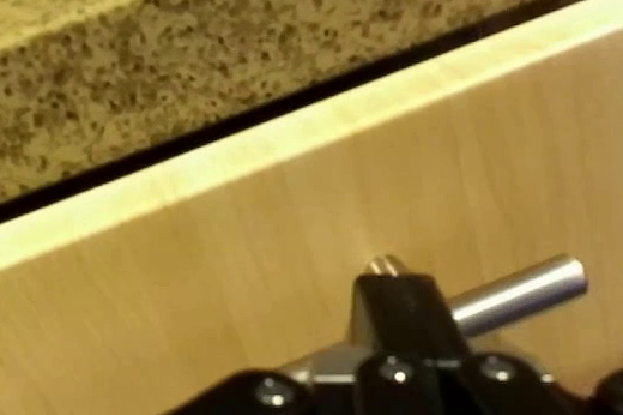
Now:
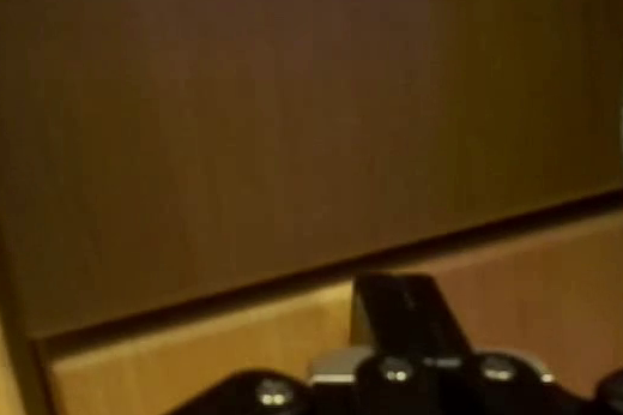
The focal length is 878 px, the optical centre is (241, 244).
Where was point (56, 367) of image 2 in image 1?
hidden
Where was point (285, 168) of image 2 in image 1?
out of view
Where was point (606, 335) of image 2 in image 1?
out of view
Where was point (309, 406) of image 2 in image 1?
on the gripper
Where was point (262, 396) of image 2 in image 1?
on the gripper
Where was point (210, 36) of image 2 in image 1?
out of view
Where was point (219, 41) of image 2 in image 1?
out of view
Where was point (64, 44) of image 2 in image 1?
out of view
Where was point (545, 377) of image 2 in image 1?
on the gripper
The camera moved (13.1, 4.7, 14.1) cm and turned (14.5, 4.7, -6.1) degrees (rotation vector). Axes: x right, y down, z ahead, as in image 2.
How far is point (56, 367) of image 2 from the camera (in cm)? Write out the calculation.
Same point in image 1: hidden, so can't triangulate
Depth by eye ≈ 17.5 cm
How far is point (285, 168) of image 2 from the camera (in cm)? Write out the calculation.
Same point in image 1: out of view, so can't triangulate
Depth by eye ≈ 17.4 cm
